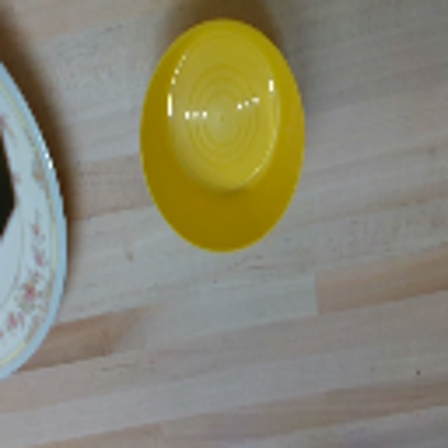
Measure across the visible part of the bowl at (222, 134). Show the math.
True size: about 12.4 cm
Edge pixels: (141, 136), (302, 136)
Size in the image = 302 - 141 = 161 px
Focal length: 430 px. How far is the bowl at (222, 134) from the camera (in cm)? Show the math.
Depth = focal length * true size / size in the image = 430 * 12.4 / 161 = 33.1 cm
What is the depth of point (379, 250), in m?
0.388
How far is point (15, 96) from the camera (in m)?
0.338
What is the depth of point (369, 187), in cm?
36.9
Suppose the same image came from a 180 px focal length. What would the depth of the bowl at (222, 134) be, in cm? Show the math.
Depth = focal length * true size / size in the image = 180 * 12.4 / 161 = 13.9 cm
